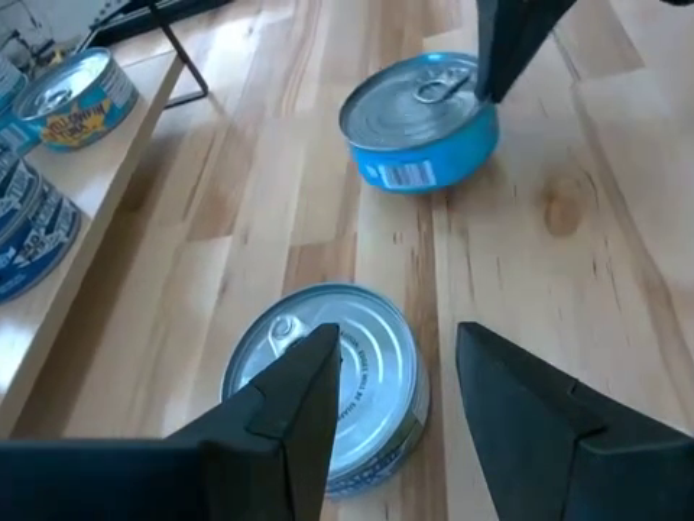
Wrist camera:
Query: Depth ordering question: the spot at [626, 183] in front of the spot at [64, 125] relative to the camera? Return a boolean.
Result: True
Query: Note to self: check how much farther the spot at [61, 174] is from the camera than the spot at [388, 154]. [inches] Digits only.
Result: 4.4
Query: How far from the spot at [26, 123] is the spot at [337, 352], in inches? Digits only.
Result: 14.4
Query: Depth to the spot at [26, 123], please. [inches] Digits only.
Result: 13.7
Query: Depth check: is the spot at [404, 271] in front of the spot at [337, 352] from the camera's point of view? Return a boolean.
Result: False
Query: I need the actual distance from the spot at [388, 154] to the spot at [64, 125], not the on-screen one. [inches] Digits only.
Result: 10.1
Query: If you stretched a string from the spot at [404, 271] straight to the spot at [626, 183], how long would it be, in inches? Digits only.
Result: 4.7
